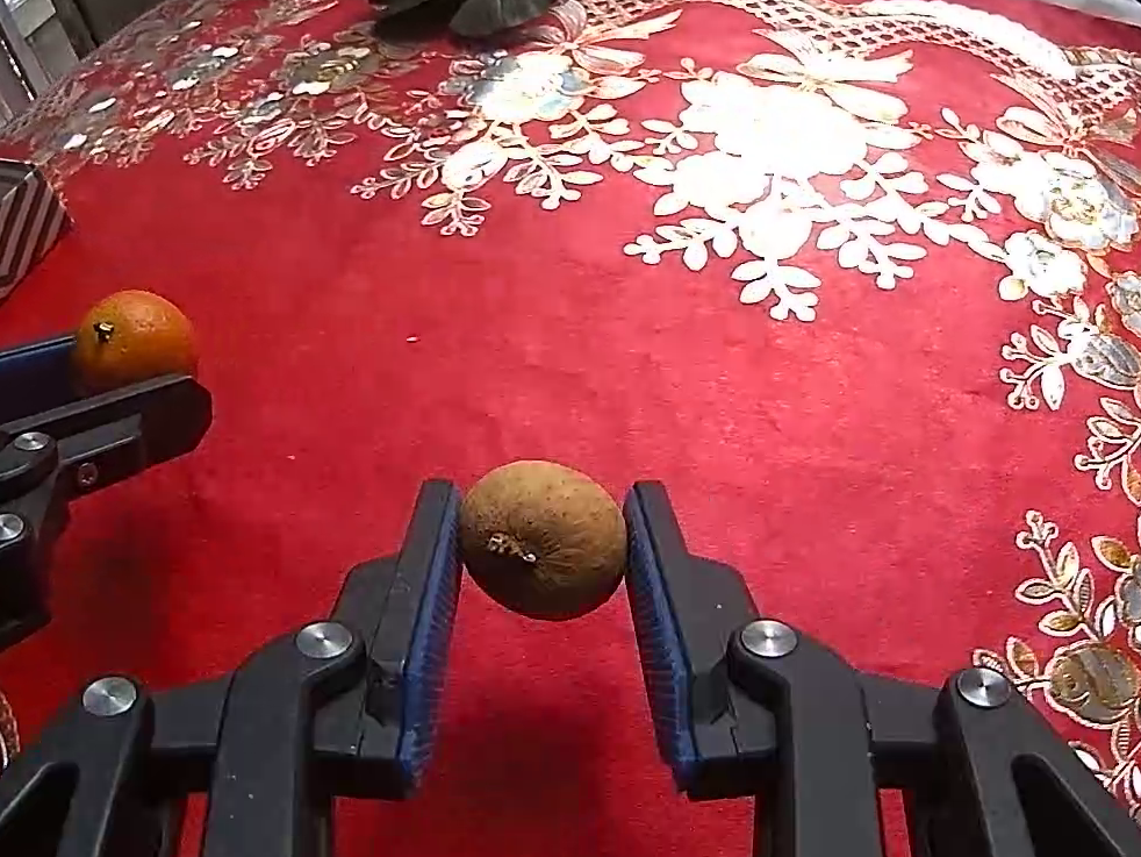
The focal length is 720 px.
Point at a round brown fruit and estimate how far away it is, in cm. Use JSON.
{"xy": [538, 533], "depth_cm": 10.6}
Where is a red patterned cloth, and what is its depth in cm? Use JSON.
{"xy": [1010, 328], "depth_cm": 16.7}
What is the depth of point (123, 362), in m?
0.142
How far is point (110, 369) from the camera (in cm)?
14.1
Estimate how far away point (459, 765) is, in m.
0.125
